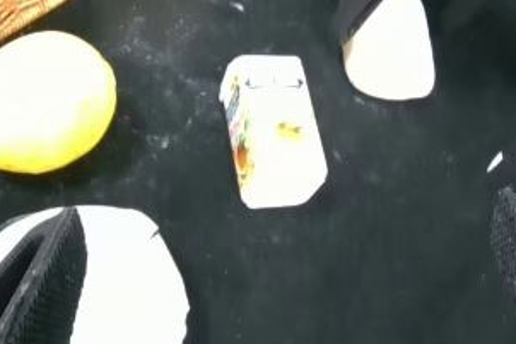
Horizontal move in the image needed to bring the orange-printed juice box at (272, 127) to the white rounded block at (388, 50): right.
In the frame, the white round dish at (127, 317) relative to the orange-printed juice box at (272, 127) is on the left.
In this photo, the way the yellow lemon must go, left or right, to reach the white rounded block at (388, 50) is right.
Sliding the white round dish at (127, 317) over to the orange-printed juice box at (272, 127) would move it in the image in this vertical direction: up.
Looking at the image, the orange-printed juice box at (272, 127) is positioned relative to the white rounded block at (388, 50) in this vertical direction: down.
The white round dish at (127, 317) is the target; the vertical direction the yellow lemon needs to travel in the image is down.
